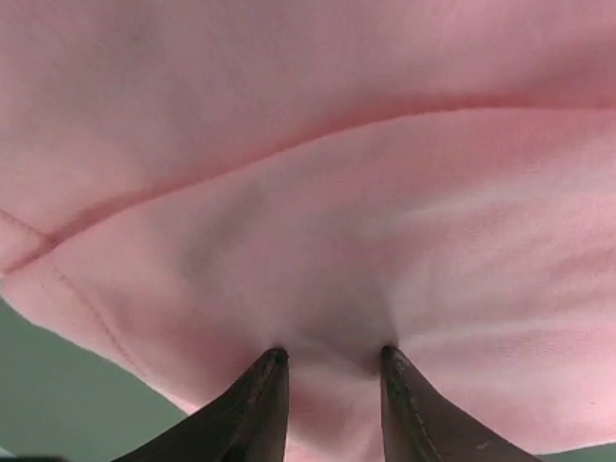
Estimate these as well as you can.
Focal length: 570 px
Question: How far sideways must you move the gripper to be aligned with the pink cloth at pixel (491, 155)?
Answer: Just about 2.7cm right.

